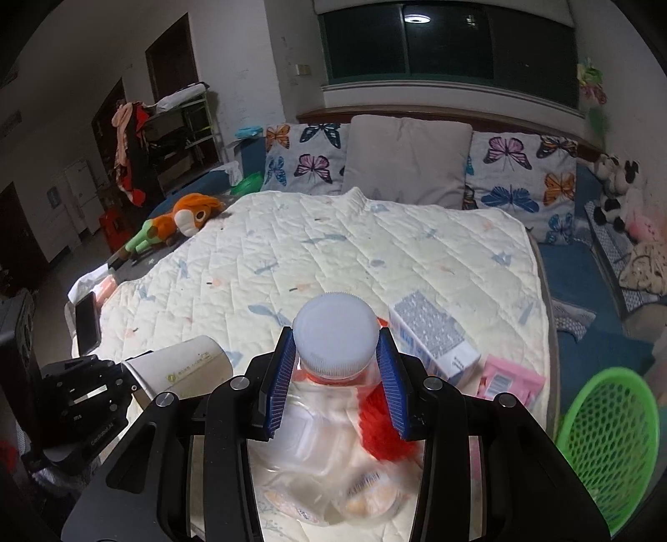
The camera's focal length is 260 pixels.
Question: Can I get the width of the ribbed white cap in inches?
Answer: 1.5 inches

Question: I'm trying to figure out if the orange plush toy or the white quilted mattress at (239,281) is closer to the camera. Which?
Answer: the white quilted mattress

